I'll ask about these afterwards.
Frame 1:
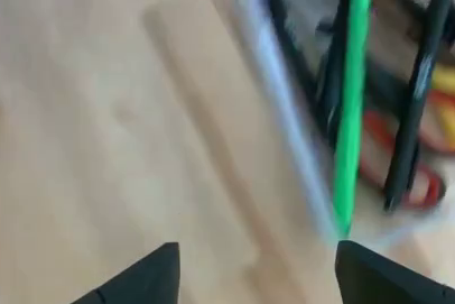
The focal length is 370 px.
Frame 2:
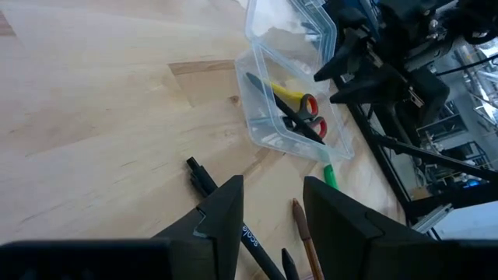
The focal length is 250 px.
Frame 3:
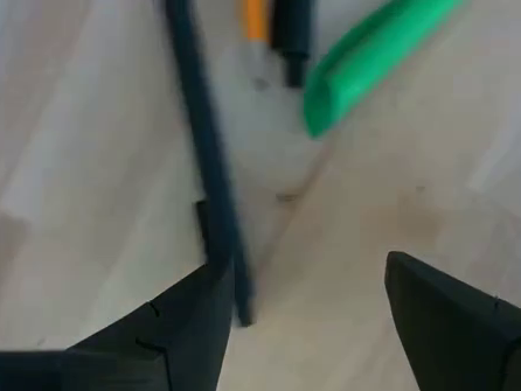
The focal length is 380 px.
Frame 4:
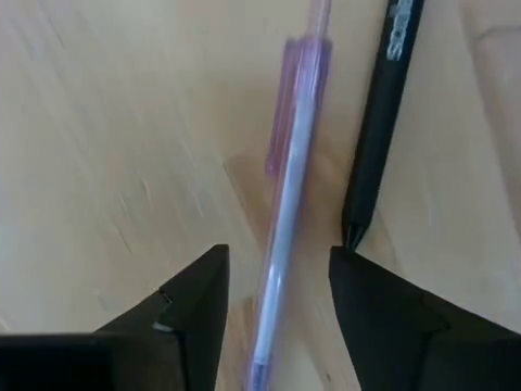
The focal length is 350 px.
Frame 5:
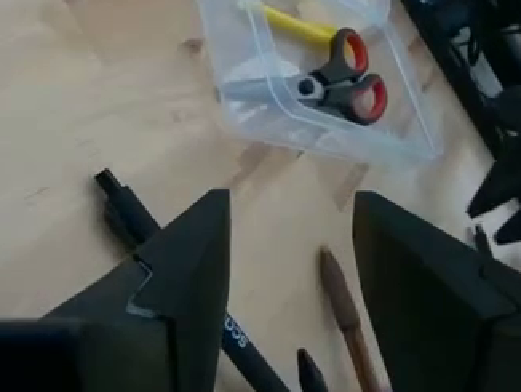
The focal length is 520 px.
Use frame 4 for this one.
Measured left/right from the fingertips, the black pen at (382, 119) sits 3.5 cm to the right.
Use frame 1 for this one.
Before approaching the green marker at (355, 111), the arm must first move 5.4 cm to the right and 3.2 cm up.
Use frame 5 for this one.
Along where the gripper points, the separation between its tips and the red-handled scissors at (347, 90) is 26.7 cm.
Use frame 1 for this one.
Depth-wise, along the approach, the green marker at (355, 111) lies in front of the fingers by 10.2 cm.
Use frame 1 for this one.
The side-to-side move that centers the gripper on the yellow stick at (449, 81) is 11.8 cm to the right.
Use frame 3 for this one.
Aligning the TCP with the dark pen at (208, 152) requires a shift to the left.
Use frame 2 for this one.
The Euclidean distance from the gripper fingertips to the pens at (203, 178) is 9.3 cm.
